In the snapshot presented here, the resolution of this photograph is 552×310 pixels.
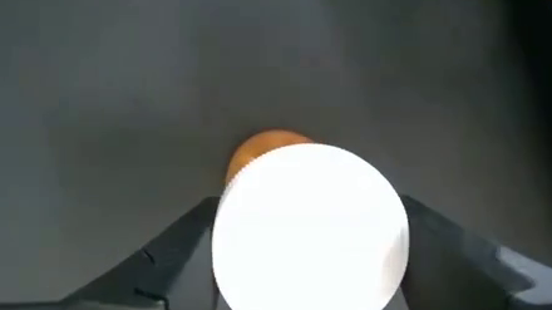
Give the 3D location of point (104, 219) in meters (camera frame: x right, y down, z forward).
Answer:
(-0.063, 0.023, 0.150)

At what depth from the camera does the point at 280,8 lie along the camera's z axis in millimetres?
144

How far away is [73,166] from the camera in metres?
0.146

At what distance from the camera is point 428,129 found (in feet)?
0.519

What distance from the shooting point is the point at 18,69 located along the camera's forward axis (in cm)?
13.8

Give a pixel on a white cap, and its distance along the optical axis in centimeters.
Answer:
(310, 239), 8.8 centimeters

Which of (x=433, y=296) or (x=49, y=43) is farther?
(x=49, y=43)

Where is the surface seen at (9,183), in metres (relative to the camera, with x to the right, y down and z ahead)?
(-0.094, 0.010, 0.144)

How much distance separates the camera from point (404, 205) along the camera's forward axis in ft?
0.325

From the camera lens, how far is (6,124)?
141 millimetres

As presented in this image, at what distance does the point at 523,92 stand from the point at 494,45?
2.3 centimetres

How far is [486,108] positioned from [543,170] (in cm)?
3.8

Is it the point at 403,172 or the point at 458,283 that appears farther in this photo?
the point at 403,172

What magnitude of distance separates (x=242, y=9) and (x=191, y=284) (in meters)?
0.102

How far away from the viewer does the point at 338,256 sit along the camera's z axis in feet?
0.293

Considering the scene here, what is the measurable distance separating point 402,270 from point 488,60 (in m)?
0.105

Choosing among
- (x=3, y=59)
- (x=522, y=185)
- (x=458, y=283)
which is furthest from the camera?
(x=522, y=185)

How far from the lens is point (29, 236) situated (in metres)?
0.148
